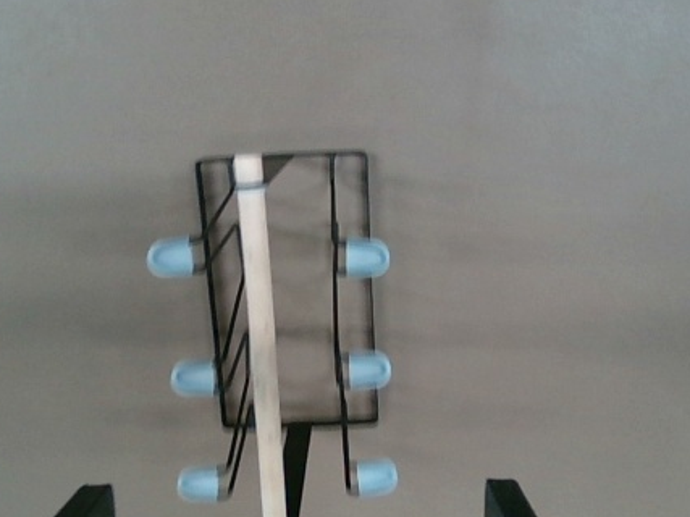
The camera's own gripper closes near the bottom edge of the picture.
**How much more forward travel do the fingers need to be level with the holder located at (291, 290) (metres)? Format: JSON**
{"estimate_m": 0.347}

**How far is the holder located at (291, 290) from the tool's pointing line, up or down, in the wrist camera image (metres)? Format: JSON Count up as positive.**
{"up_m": 0.005}

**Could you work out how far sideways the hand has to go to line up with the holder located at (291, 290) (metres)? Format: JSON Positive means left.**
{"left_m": 0.032}

